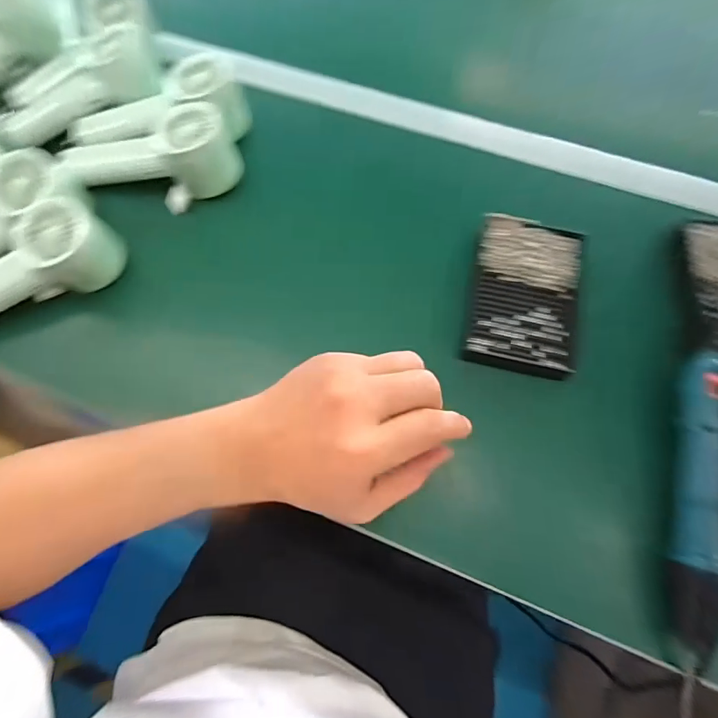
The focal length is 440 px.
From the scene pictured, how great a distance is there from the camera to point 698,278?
1.355 ft

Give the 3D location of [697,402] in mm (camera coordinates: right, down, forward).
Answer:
(247, 32, 345)

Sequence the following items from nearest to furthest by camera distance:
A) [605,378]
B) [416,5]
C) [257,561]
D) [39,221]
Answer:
[39,221]
[605,378]
[257,561]
[416,5]

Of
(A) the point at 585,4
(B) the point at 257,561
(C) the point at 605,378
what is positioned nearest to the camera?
(C) the point at 605,378

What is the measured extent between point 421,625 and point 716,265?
1.513 feet

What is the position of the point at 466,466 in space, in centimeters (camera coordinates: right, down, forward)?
(12.3, 12.4, 52.3)

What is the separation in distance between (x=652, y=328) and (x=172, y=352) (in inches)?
19.59

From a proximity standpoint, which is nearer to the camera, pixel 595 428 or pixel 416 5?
pixel 595 428

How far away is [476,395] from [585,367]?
0.411ft

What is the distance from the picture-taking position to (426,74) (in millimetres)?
1096

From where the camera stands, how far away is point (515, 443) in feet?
1.596

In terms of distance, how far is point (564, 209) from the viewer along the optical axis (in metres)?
0.462

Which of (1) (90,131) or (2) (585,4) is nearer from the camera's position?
(1) (90,131)

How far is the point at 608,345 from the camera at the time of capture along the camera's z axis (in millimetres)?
404

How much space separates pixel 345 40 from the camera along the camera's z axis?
1070 millimetres

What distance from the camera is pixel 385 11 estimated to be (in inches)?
39.45

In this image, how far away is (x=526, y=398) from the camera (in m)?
0.477

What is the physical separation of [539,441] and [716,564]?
0.171 meters

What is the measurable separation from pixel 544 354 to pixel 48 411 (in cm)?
63.6

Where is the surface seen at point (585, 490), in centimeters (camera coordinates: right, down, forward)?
(20.5, 12.1, 42.4)

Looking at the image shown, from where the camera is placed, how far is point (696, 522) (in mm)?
324

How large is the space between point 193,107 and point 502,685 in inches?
41.28
